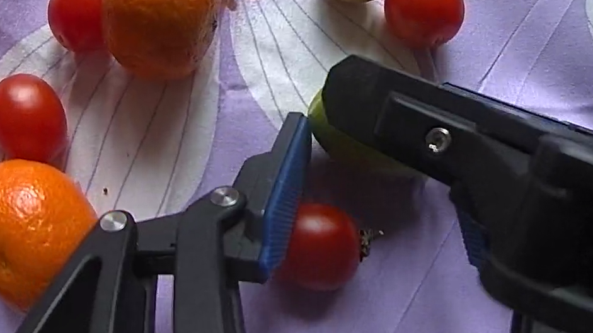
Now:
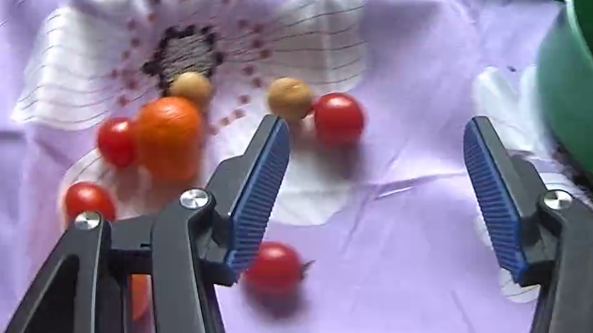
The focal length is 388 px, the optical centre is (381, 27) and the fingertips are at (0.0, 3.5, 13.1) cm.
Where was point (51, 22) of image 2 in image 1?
out of view
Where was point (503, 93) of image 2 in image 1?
out of view
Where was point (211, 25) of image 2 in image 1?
out of view
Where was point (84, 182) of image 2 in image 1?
[24, 75]
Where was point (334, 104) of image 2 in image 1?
out of view
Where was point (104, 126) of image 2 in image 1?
out of view
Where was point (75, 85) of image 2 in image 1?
out of view
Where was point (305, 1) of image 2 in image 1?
out of view
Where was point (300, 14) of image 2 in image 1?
out of view
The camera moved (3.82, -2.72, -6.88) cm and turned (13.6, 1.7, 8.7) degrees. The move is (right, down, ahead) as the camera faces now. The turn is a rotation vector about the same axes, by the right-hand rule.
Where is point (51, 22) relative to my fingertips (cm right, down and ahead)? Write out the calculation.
In image 1: out of view, so can't triangulate
Estimated depth ≈ 17.2 cm
Right of the camera ≈ -20.0 cm
Down from the camera ≈ -0.3 cm
Offset = (right, down, depth) - fingertips = (-20.0, -0.3, 17.2) - (0.0, 3.5, 13.1) = (-20.0, -3.8, 4.1) cm
Would closing now pinch that exact spot? no
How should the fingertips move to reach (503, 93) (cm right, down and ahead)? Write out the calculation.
In image 1: out of view, so can't triangulate
Estimated depth ≈ 24.8 cm
Right of the camera ≈ 8.2 cm
Down from the camera ≈ 4.4 cm
Offset = (right, down, depth) - fingertips = (8.2, 4.4, 24.8) - (0.0, 3.5, 13.1) = (8.2, 0.9, 11.7) cm
Would closing now pinch that exact spot? no
